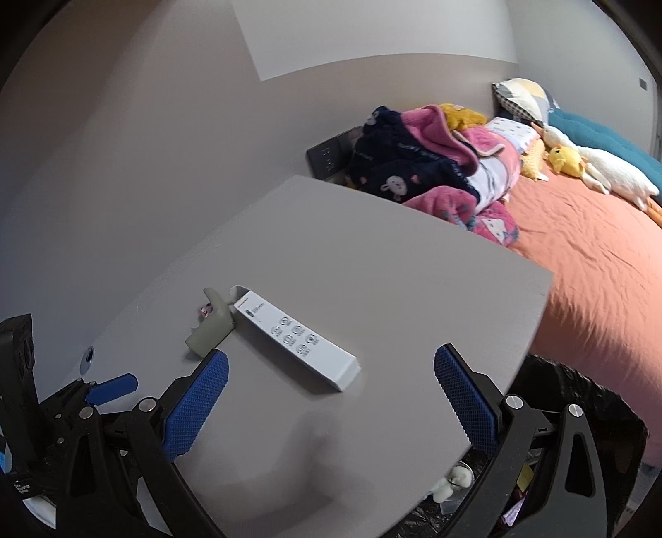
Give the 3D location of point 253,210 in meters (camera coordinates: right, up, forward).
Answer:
(-0.145, 0.127, 0.448)

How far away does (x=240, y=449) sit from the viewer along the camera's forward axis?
0.581 ft

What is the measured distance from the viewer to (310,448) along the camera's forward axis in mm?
170

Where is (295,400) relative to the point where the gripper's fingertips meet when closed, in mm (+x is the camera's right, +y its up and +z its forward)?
(-32, -69, 72)

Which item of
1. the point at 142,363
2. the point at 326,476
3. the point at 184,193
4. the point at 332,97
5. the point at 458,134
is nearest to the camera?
the point at 326,476

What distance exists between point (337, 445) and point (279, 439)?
0.051 meters

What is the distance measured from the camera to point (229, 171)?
0.413 m

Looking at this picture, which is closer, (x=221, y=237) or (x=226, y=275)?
(x=226, y=275)

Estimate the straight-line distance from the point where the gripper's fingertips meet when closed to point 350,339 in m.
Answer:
0.104

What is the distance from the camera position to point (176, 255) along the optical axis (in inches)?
16.24

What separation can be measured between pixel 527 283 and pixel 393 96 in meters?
0.631

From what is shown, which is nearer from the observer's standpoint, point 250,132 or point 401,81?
point 250,132

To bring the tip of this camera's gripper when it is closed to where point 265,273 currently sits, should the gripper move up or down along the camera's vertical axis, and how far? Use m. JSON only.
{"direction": "up", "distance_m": 0.042}

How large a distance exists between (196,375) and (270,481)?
0.480 ft

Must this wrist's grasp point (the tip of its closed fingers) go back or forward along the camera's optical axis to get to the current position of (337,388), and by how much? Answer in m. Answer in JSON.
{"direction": "forward", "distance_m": 0.065}

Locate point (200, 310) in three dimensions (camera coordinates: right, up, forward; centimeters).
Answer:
(-17.6, -4.3, 30.8)

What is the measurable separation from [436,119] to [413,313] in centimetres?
38.7

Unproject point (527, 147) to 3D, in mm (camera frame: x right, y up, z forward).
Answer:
(901, 600, 790)

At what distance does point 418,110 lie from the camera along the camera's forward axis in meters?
0.409

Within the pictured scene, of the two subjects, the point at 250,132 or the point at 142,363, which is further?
the point at 250,132

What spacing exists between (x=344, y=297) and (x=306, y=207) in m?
0.202

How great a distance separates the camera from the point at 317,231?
0.351 metres

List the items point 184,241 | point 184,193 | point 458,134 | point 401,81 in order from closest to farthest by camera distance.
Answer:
point 184,193 → point 184,241 → point 458,134 → point 401,81

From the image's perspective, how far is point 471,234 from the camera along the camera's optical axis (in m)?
0.273

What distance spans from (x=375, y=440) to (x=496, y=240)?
50.8cm

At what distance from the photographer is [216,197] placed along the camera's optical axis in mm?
420

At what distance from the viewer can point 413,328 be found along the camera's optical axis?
0.721 feet
